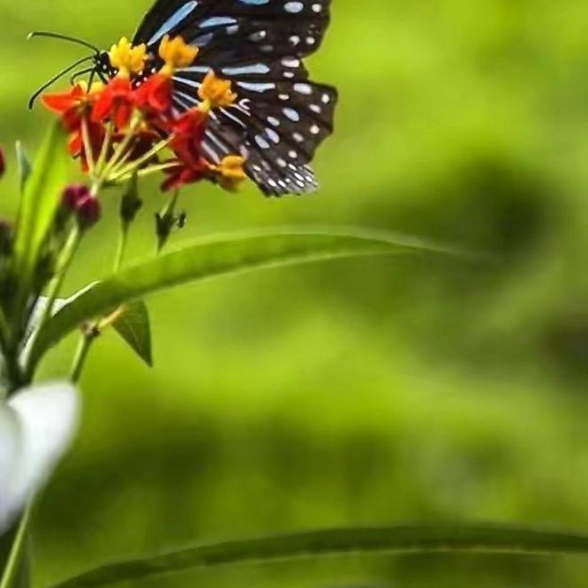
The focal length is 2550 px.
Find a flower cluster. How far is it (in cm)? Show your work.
Pixel: (147, 118)
Edges: (42, 98), (244, 159)
Apparent size = sqrt((244 - 42)^2 + (159 - 98)^2) = 211 px
Physical size ≈ 4.4 cm
Distance = focal length * physical size / apparent size = 2550 * 4.4 / 211 = 53.2 cm
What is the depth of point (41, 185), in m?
0.503
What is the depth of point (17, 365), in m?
0.506
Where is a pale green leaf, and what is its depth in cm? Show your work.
Pixel: (218, 266)
Edges: (42, 327), (443, 247)
Apparent size = sqrt((443 - 42)^2 + (327 - 247)^2) = 409 px
Physical size ≈ 8.1 cm
Distance = focal length * physical size / apparent size = 2550 * 8.1 / 409 = 50.5 cm
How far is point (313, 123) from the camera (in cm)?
69.5
